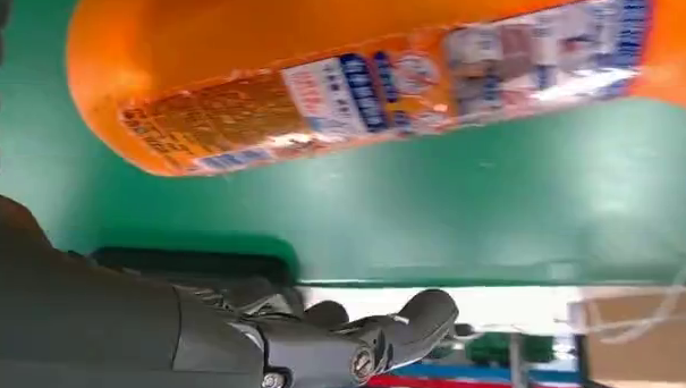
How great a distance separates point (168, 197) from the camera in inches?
16.56

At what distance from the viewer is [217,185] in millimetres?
394

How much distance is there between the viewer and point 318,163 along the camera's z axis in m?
0.350

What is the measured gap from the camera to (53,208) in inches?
18.29

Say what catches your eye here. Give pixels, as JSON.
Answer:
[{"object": "bottle", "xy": [416, 57]}]

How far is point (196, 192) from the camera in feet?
1.339

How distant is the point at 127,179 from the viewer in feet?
1.273

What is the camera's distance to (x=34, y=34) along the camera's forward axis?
0.225 metres
